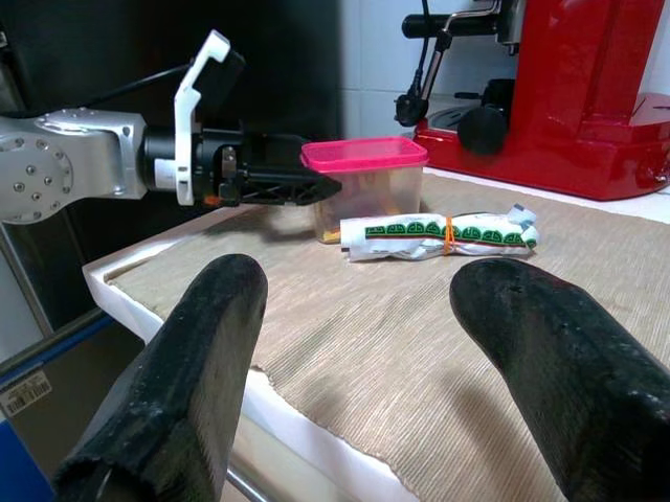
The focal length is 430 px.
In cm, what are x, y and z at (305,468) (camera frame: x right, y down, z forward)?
(-1.4, 10.3, 19.8)

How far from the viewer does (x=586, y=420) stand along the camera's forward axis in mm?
63

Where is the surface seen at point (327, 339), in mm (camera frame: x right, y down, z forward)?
(-4, 49, 225)

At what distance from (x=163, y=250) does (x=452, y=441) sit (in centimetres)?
25.7

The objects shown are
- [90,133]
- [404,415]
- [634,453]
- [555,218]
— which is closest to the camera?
[634,453]

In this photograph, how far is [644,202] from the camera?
0.38 m

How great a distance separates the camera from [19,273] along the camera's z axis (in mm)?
390

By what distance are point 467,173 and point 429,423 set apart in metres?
0.35

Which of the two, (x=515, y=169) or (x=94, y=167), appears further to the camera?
(x=515, y=169)

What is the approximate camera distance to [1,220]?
0.812ft

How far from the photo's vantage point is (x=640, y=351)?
0.06m

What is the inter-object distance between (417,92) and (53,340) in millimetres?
472

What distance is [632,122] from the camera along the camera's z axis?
0.37 m

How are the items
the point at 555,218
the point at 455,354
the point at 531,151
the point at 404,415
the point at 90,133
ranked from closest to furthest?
1. the point at 404,415
2. the point at 455,354
3. the point at 90,133
4. the point at 555,218
5. the point at 531,151

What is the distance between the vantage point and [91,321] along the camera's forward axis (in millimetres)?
393

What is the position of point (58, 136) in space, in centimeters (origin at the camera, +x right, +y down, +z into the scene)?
(-16.7, -6.7, 25.4)

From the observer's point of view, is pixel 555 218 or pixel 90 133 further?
pixel 555 218

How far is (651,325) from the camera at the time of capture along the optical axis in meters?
0.23

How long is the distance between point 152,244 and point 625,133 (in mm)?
412

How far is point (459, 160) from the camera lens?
469mm

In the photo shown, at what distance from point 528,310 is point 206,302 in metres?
0.06

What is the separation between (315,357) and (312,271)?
3.27 inches

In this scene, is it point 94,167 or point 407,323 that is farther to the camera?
point 94,167
